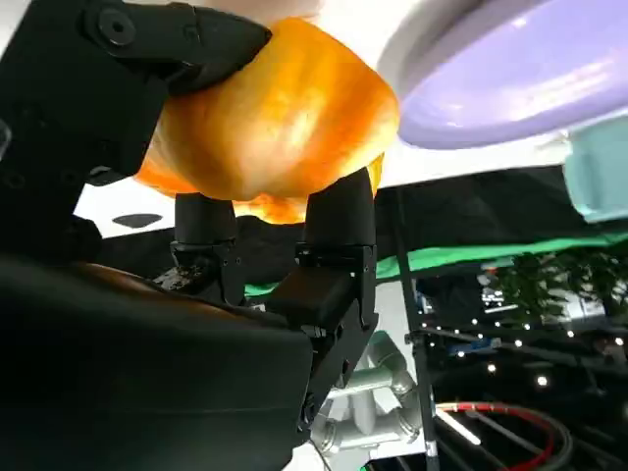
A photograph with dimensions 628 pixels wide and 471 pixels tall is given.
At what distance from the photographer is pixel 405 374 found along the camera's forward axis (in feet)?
4.50

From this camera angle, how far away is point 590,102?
279mm

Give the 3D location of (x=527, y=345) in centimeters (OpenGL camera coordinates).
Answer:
(261.5, -131.5, -468.8)

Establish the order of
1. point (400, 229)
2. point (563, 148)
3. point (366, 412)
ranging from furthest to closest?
point (366, 412) → point (400, 229) → point (563, 148)

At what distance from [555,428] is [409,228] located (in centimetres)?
443.3

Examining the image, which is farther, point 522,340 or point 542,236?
point 522,340

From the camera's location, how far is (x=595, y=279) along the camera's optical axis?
3528mm

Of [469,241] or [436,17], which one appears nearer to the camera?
[436,17]

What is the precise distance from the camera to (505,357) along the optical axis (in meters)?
4.82

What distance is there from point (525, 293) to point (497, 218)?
345.6cm

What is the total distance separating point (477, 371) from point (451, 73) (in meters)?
5.52

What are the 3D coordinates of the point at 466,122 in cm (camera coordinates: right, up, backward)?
(11.7, 9.0, -29.3)

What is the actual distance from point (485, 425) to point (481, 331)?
3.815 ft

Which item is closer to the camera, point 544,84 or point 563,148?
point 544,84

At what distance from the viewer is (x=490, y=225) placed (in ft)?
2.89

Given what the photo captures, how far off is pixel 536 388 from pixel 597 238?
4.51 m

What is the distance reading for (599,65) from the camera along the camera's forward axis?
0.24m

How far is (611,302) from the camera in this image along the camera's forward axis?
361.3cm

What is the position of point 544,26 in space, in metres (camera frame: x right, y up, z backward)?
(0.118, 0.110, -0.195)

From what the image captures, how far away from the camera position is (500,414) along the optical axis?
4709mm

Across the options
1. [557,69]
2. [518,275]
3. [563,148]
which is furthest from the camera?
[518,275]

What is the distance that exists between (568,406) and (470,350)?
3.941 feet

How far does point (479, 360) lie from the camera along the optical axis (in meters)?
5.01
